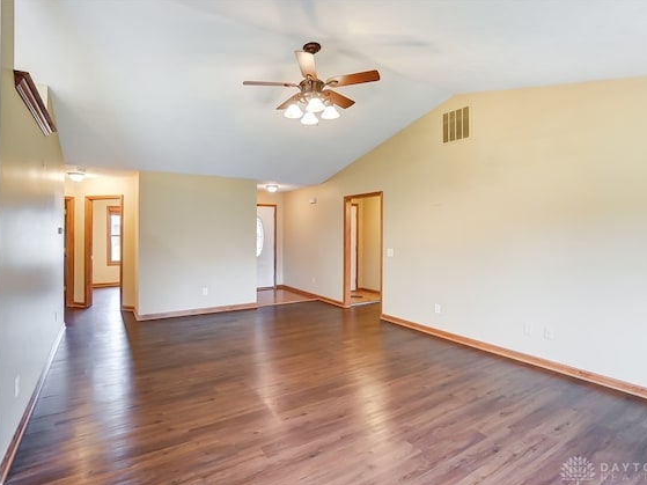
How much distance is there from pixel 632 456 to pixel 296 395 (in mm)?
2302

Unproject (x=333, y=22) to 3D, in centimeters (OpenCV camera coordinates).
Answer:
(8, -168, 266)

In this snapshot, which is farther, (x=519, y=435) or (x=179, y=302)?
(x=179, y=302)

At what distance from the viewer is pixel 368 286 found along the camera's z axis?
8.10 meters

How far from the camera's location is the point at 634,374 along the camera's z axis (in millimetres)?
3100

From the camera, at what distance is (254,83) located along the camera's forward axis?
9.04 feet

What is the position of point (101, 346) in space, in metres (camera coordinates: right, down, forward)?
(-2.69, 1.26, 4.17)

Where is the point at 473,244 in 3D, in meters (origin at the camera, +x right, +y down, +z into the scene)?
(1.87, 0.03, 4.35)

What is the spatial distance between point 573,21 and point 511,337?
3.07m

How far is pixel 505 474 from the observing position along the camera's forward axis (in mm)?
2028

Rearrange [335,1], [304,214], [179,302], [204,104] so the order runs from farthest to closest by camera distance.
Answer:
[304,214], [179,302], [204,104], [335,1]

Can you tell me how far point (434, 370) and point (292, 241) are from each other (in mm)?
5198

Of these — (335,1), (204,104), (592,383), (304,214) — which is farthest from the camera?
(304,214)

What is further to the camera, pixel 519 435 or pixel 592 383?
pixel 592 383

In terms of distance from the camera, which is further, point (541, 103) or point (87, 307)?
point (87, 307)

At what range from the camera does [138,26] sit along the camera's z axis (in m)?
2.63

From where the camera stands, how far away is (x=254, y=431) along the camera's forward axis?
2416 mm

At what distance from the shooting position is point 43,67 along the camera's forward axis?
301cm

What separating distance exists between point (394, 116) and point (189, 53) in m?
2.76

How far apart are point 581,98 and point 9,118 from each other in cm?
462

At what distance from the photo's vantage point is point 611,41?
2.46 meters

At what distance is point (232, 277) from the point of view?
6.24 metres

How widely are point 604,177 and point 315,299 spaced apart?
5.15 meters
